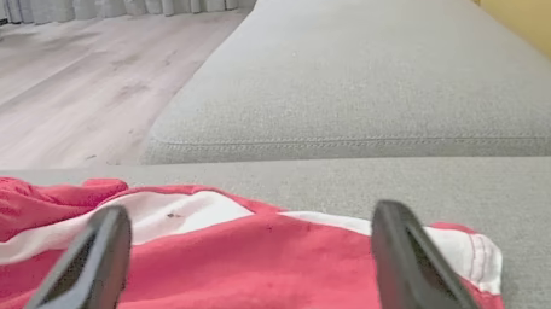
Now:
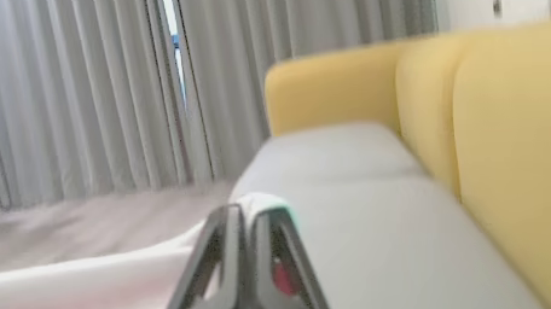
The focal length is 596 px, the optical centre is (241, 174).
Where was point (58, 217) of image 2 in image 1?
[72, 32]
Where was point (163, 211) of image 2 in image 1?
[177, 32]
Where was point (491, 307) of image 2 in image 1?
[503, 50]
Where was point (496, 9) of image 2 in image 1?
out of view
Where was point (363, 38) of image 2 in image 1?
out of view
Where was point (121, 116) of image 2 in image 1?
out of view
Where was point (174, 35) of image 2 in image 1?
out of view
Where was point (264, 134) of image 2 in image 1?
out of view
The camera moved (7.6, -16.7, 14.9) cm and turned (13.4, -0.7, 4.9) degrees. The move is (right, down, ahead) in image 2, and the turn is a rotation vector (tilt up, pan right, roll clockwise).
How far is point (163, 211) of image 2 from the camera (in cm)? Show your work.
Same point in image 1: (177, 32)
Lens distortion: small
With the camera's turn undone = (177, 32) rotated by (-13.4, 0.7, -4.9) degrees = (180, 179)
Parallax in y = 179 - 211 = -32 px
Pixels from centre = 179 - 174 = 5 px
Depth = (focal length · move down - pixels from centre · move ahead) / parallax = (596 · (-16.7) - 5 · 14.9) / (-32) = (-9953.2 - 74.5) / (-32) = -10027.7 / (-32) = 313.4 cm
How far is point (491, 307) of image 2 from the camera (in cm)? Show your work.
Same point in image 1: (503, 50)
Lens distortion: small
With the camera's turn undone = (503, 50) rotated by (-13.4, 0.7, -4.9) degrees = (500, 169)
Parallax in y = 169 - 307 = -138 px
Pixels from centre = 169 - 174 = -5 px
Depth = (focal length · move down - pixels from centre · move ahead) / parallax = (596 · (-16.7) - (-5) · 14.9) / (-138) = (-9953.2 - (-74.5)) / (-138) = -9878.7 / (-138) = 71.6 cm
